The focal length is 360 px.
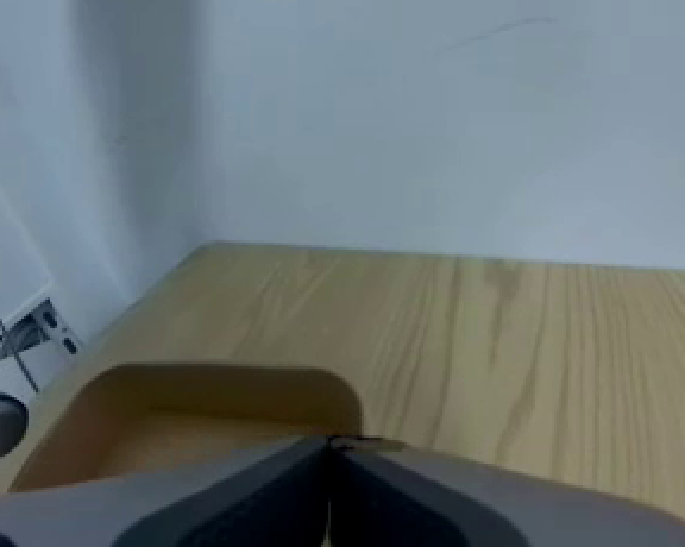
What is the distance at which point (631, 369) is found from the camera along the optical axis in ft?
0.591

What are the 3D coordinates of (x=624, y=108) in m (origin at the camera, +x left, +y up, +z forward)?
(-0.185, 0.105, 0.187)

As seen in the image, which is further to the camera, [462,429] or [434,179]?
[434,179]

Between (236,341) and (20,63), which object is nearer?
(236,341)

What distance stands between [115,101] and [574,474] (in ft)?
1.788

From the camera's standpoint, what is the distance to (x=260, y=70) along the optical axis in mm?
278

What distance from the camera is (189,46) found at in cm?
28.7

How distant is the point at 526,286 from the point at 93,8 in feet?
1.715

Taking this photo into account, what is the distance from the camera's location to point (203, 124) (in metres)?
0.337

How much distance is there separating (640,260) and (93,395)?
0.381m

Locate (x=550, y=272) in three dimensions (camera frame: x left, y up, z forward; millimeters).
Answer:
(-164, 0, 263)

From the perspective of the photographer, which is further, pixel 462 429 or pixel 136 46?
pixel 136 46

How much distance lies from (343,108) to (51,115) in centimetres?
49.4

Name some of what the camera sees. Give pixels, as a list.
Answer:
- container (162, 415)

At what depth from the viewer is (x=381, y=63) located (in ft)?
0.781

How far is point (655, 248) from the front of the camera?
226 mm

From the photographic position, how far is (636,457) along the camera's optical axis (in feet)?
0.467

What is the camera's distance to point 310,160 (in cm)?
31.4
